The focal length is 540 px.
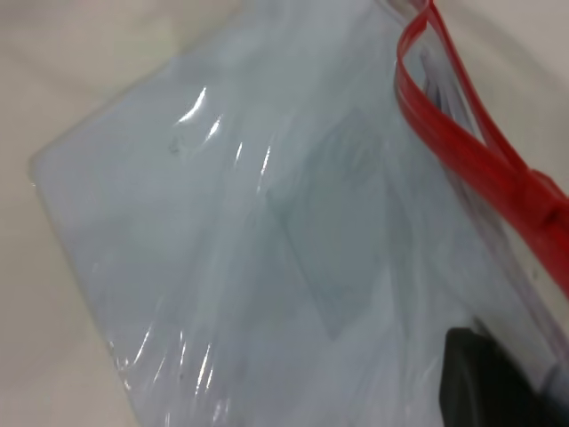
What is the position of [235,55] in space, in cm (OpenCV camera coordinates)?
(-2.7, -9.8, 32.9)

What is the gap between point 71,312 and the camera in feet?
1.01

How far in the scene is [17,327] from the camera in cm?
31.3

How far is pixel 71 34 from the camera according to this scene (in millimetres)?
367

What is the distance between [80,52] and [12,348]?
0.19 metres

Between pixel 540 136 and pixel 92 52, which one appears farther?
pixel 92 52

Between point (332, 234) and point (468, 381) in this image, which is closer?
point (468, 381)

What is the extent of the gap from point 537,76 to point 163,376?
9.41 inches

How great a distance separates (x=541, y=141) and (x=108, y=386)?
0.823 ft

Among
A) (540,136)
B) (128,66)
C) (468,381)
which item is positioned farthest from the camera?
(128,66)

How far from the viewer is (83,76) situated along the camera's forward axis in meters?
0.35

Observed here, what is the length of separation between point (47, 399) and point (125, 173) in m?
0.13

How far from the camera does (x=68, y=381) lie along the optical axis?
29.6 cm

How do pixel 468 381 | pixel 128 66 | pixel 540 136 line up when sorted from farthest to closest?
pixel 128 66 > pixel 540 136 > pixel 468 381

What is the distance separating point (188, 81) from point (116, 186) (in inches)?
3.04

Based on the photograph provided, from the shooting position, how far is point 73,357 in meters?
0.30

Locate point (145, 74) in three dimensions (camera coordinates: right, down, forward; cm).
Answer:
(-8.4, -9.0, 34.1)

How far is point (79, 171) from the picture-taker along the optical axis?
13.17 inches

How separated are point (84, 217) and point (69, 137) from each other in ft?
0.19

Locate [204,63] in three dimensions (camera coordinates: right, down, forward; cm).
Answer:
(-4.6, -9.5, 33.2)

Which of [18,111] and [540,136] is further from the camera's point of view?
[18,111]

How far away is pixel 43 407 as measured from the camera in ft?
0.96

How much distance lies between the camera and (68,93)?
1.157 feet
